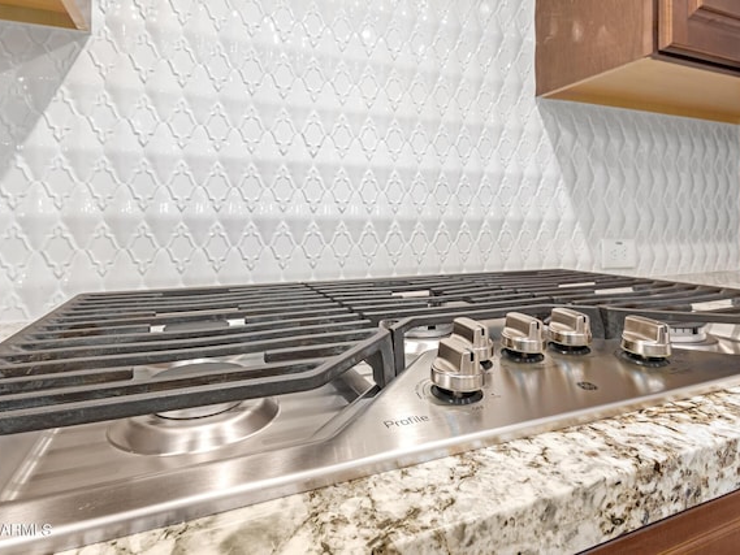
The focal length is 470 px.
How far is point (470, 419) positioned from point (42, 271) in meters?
0.83

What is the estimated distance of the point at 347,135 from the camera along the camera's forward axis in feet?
3.41

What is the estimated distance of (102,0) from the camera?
2.86 feet

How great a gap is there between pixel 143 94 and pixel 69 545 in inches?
34.1

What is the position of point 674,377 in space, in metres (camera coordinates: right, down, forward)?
(0.29, 0.10, 0.44)

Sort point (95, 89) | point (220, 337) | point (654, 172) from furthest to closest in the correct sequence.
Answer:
point (654, 172) → point (95, 89) → point (220, 337)

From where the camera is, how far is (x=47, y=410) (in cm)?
28

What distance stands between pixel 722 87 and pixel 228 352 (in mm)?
1382

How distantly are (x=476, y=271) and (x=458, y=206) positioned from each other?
0.55 ft

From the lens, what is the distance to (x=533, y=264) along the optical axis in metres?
1.23

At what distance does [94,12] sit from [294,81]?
0.38 metres

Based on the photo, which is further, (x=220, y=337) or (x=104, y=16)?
(x=104, y=16)

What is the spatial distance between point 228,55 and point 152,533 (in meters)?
0.93

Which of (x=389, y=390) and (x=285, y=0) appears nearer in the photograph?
(x=389, y=390)

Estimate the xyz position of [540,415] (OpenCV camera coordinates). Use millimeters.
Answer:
(132, 107, 360)

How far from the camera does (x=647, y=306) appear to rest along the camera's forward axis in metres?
0.64

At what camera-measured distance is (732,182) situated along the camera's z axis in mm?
1528

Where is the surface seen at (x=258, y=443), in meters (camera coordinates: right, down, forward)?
(-0.09, 0.14, 0.38)

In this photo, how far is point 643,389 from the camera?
0.41 meters

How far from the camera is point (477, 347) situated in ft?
1.45

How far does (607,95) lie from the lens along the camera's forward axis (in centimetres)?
124

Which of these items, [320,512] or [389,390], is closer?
[320,512]

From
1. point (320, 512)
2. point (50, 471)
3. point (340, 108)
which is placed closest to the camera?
point (320, 512)
